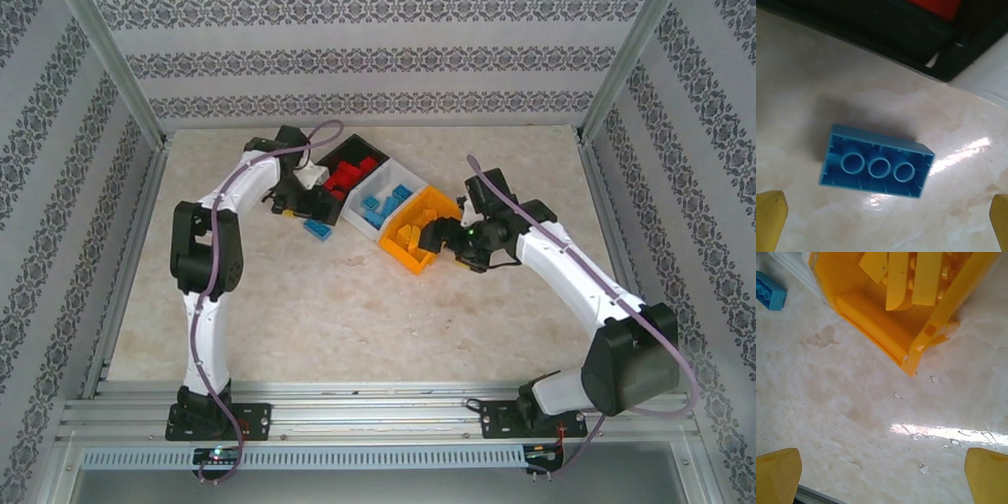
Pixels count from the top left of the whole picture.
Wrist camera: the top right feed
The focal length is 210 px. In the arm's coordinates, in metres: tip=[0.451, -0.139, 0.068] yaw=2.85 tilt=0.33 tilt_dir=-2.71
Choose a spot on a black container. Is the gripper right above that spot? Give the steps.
Black container: pixel (896, 31)
Going straight down, the gripper lands at: (876, 174)
Error right in the picture ≈ 0.005 m
Error up in the picture ≈ 0.074 m
Picture right, in the arm's axes = (cos(yaw), sin(yaw)) = (cos(2.85), sin(2.85)) = (-0.958, 0.287)
Picture up, in the arm's axes = (-sin(yaw), cos(yaw)) = (-0.287, -0.958)
Move = error right × picture right + error up × picture up = 0.005 × (-0.958, 0.287) + 0.074 × (-0.287, -0.958) = (-0.026, -0.069) m
Goal = tip + move = (0.451, -0.139) + (-0.026, -0.069) = (0.425, -0.208) m
Length of the move = √((-0.026)² + (-0.069)²) = 0.074 m
Lined up (within 0.02 m)? 0.074 ≥ 0.02, so no
